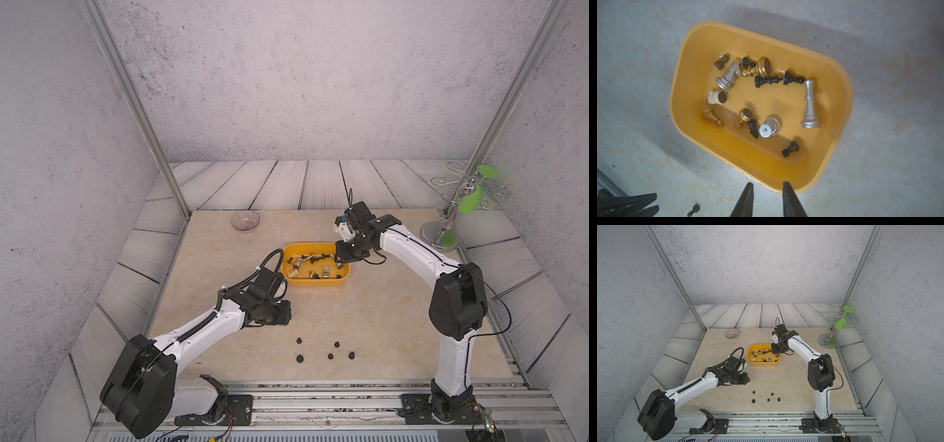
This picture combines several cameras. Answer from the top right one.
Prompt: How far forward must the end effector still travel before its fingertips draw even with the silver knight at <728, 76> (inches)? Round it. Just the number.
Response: 6

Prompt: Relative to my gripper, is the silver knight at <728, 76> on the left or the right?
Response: left

